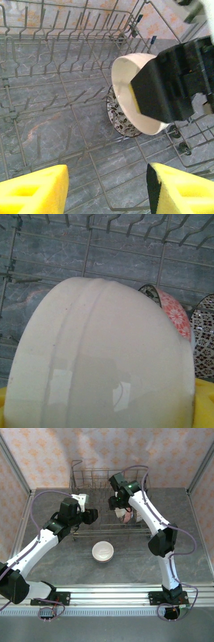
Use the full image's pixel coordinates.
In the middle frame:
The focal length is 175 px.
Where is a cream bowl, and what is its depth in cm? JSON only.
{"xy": [98, 361], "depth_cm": 6.1}
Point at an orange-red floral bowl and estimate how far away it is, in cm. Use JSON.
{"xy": [173, 311], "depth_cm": 14.9}
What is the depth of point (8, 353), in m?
0.282
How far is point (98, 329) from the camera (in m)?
0.065
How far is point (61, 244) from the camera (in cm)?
28.5
